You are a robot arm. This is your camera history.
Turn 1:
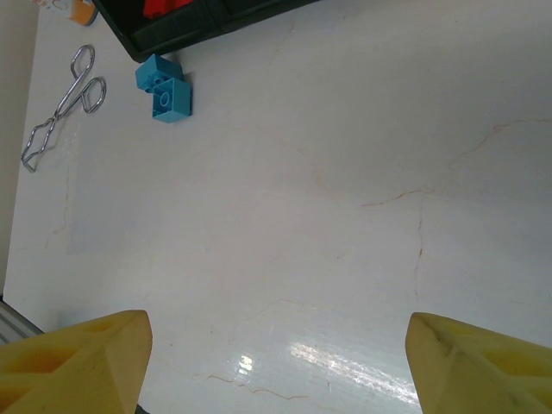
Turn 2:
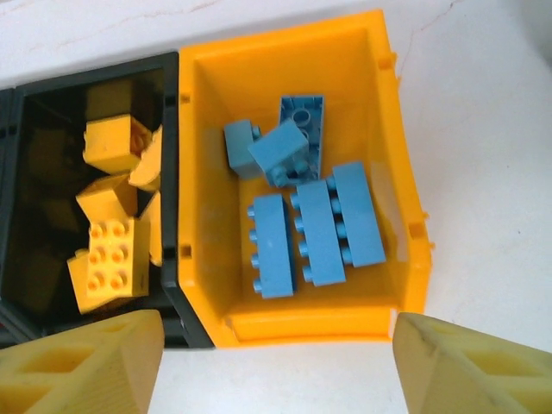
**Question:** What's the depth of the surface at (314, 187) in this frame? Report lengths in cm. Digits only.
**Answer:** 22

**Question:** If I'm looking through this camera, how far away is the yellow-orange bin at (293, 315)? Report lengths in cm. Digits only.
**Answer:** 19

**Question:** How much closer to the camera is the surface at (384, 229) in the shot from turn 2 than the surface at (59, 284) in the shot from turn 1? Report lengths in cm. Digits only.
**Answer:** 26

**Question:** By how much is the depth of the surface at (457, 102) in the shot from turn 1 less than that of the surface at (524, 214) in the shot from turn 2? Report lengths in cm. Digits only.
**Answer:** 3

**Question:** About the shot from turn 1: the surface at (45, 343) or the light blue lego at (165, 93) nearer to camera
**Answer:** surface at (45, 343)

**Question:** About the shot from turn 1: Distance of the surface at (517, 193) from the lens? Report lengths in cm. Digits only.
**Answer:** 17

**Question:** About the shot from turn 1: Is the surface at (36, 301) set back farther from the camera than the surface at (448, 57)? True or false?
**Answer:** True.

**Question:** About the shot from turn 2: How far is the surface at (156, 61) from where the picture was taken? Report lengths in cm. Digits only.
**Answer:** 21

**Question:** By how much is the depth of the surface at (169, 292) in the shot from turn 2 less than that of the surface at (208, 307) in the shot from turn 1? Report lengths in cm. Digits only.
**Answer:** 11

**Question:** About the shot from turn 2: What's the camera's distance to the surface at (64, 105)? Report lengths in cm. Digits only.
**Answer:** 24

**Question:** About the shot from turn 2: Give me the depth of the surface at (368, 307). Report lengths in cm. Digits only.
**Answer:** 18

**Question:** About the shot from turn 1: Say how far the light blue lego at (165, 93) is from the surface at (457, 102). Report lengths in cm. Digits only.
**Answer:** 24

